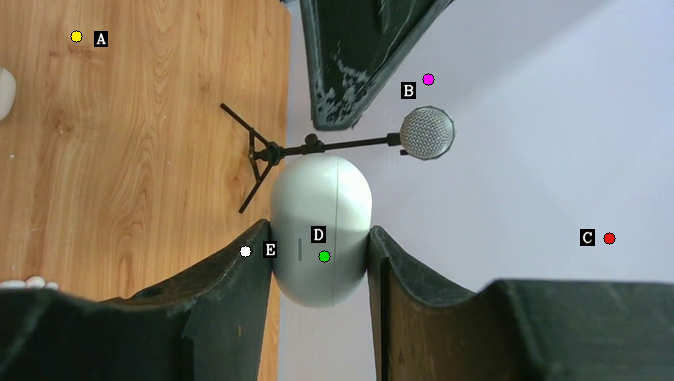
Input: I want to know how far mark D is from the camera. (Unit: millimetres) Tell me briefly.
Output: Estimated at 126 millimetres.
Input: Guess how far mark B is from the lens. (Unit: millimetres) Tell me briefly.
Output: It's roughly 651 millimetres from the lens.
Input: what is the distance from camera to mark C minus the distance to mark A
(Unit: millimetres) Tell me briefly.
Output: Approximately 131 millimetres.
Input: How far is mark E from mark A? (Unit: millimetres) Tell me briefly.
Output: Estimated: 417 millimetres.
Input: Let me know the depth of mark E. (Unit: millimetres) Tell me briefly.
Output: Mark E sits about 109 millimetres away.
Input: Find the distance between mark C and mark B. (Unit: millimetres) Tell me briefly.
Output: They're about 396 millimetres apart.
